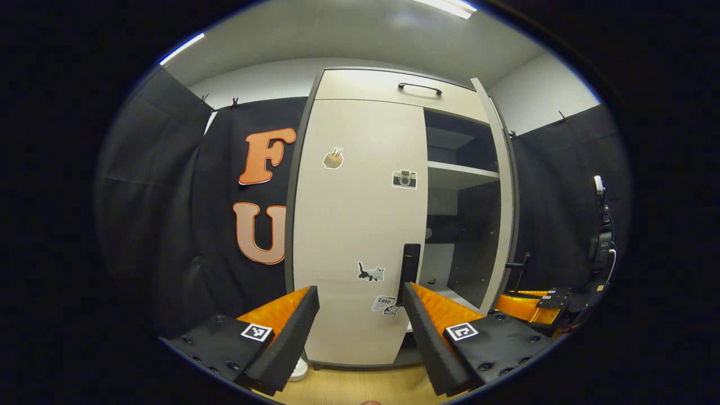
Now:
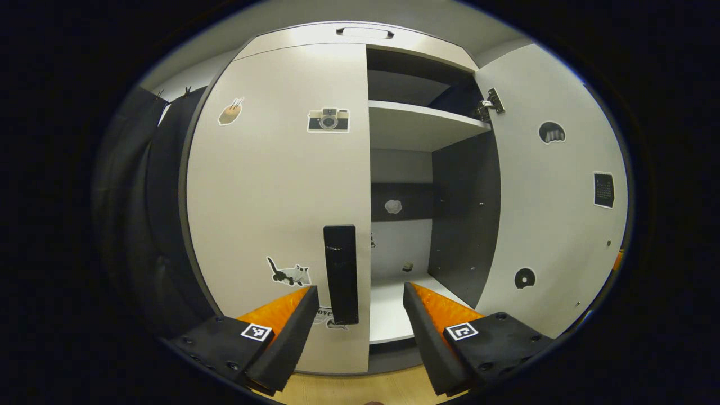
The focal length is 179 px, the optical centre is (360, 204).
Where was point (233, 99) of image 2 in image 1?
[333, 147]
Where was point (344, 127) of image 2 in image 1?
[413, 185]
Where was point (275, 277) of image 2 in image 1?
[360, 275]
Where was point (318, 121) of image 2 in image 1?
[398, 179]
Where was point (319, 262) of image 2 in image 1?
[393, 265]
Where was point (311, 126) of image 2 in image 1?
[394, 182]
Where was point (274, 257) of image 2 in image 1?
[363, 262]
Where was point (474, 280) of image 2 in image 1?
[482, 288]
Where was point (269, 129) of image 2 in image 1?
[366, 180]
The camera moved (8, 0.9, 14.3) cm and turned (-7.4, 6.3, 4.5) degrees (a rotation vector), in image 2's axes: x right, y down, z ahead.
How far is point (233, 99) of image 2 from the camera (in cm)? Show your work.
Match in image 1: (333, 147)
Lens distortion: too large to triangulate
Depth: about 16.6 cm
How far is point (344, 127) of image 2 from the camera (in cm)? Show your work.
Match in image 1: (413, 185)
Lens distortion: too large to triangulate
Depth: about 19.1 cm
